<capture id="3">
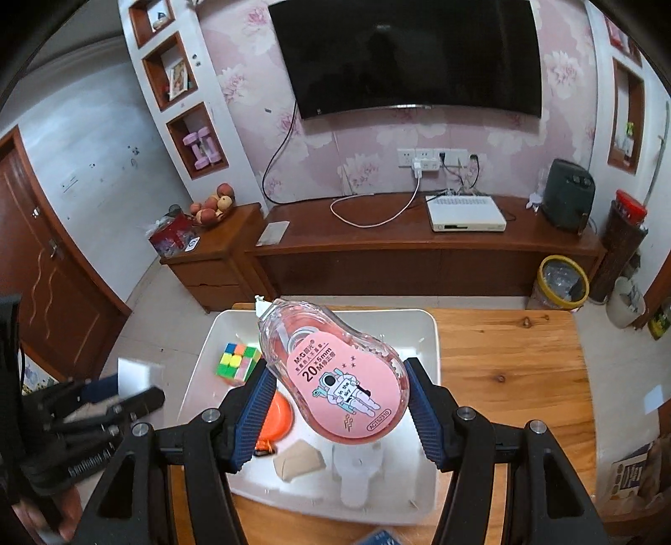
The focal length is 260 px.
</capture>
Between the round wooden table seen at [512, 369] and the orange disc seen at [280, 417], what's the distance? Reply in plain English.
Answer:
The 3D distance between the round wooden table seen at [512, 369] and the orange disc seen at [280, 417] comes to 324 millimetres.
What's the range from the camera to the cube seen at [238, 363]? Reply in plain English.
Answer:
The camera is separated from the cube seen at [238, 363] by 335 millimetres.
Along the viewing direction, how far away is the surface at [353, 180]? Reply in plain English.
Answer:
The range from the camera to the surface at [353, 180] is 1187 millimetres.
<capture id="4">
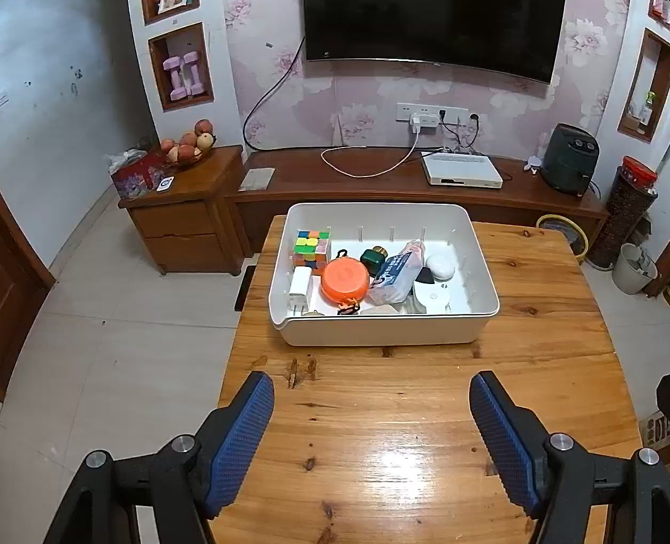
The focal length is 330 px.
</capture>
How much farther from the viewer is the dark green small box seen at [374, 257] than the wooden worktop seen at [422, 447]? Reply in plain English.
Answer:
The difference in camera distance, the dark green small box seen at [374, 257] minus the wooden worktop seen at [422, 447], is 174 millimetres.
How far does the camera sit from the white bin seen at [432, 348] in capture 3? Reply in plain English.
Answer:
The white bin seen at [432, 348] in capture 3 lies at roughly 283 millimetres from the camera.
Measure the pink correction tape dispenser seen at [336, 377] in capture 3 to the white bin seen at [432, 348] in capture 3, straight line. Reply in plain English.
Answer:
The segment joining the pink correction tape dispenser seen at [336, 377] in capture 3 and the white bin seen at [432, 348] in capture 3 has a length of 219 millimetres.
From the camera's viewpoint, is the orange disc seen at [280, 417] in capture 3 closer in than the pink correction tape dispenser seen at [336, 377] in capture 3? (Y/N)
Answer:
N
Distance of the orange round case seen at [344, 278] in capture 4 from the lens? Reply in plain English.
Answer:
The camera is separated from the orange round case seen at [344, 278] in capture 4 by 499 millimetres.
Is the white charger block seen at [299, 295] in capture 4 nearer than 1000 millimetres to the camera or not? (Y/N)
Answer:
Y
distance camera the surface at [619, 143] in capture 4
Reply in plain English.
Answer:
The surface at [619, 143] in capture 4 has a depth from the camera of 1103 millimetres.
